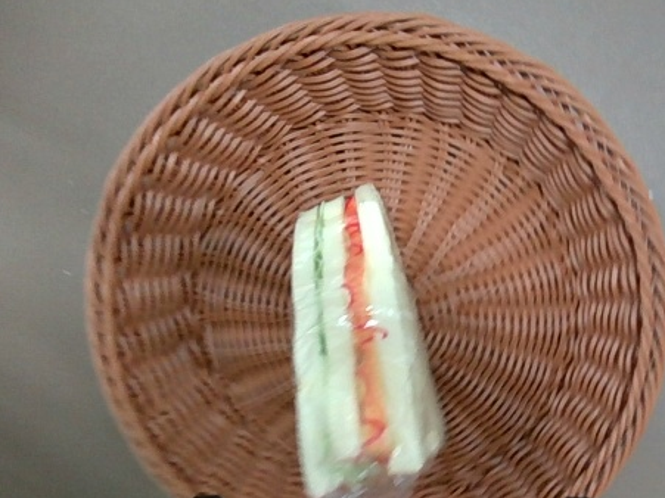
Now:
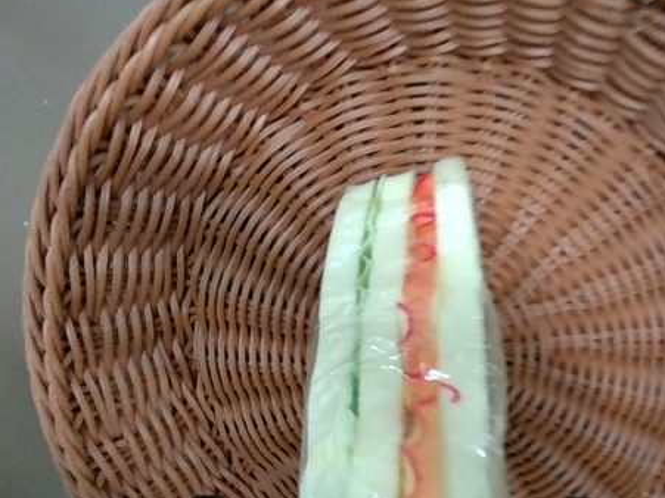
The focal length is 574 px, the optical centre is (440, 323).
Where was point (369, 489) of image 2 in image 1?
[338, 394]
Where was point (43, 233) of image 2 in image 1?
[96, 275]
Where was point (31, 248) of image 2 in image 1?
[90, 286]
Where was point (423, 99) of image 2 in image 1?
[343, 145]
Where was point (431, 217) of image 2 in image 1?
[357, 226]
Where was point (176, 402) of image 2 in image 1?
[200, 385]
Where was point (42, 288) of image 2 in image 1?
[99, 313]
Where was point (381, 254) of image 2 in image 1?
[328, 255]
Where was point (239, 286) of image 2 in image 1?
[233, 294]
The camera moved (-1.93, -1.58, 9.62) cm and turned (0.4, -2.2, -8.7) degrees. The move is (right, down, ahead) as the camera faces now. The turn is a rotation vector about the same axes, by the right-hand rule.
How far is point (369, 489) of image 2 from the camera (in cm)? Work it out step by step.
In image 1: (338, 394)
Lens distortion: small
Without the rotation = (338, 394) rotated by (-0.4, 2.2, 8.7) degrees = (351, 383)
Shift in y = 383 − 489 = -106 px
Pixels from centre = 383 − 323 = 60 px
Depth = (focal length × move down − pixels from centre × move ahead) ÷ shift = (574 × (-1.58) − 60 × 9.62) ÷ (-106) = (-906.92 − 577.2) ÷ (-106) = -1484.12 ÷ (-106) = 14.0 cm
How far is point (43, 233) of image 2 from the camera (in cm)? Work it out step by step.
In image 1: (96, 275)
Lens distortion: small
Without the rotation = (96, 275) rotated by (-0.4, 2.2, 8.7) degrees = (136, 231)
Shift in x = 136 − 43 = 93 px
Pixels from centre = 136 − 440 = -304 px
Depth = (focal length × move right − pixels from centre × move ahead) ÷ shift = (574 × (-1.93) − (-304) × 9.62) ÷ 93 = (-1107.82 − (-2924.48)) ÷ 93 = 1816.66 ÷ 93 = 19.5 cm
